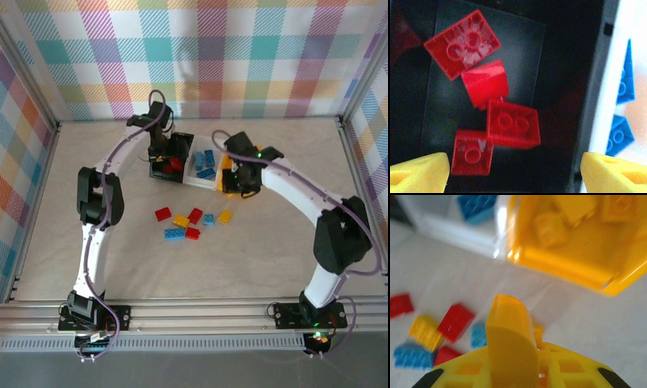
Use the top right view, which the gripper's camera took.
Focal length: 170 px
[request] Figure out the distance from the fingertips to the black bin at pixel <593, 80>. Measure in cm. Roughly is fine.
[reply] About 6 cm.
